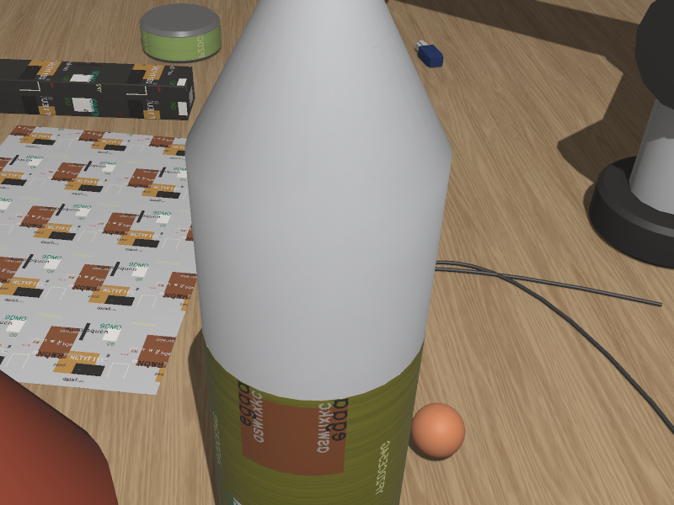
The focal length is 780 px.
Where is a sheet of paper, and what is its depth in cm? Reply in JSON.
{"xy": [93, 257], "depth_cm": 56.9}
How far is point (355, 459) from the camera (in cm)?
30.0
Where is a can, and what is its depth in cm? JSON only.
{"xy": [180, 33], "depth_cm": 80.1}
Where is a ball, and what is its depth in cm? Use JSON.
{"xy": [437, 430], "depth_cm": 42.4}
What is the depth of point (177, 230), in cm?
59.8
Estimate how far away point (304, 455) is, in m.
0.292
